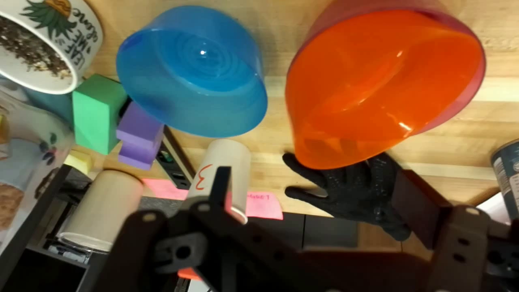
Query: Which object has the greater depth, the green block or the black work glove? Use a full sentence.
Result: Out of the green block and the black work glove, the one further from the camera is the black work glove.
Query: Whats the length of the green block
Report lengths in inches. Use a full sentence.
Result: At its longest, the green block measures roughly 3.2 in.
